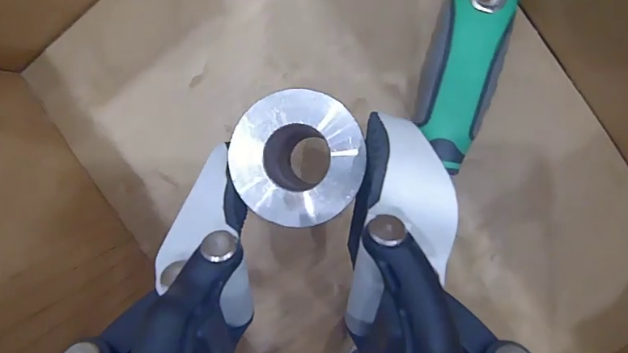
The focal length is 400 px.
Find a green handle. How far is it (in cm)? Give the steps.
Pixel: (478, 11)
Endpoints: (427, 55), (498, 78)
Span in the image = √((498 − 427)² + (78 − 55)²) = 75 px
Real span ≈ 3.0 cm
Distance from the camera = focal length × real span / span in the image = 400 × 3.0 / 75 = 16.0 cm
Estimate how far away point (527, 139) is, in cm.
17.7
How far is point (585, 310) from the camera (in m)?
0.182
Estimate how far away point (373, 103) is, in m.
0.183
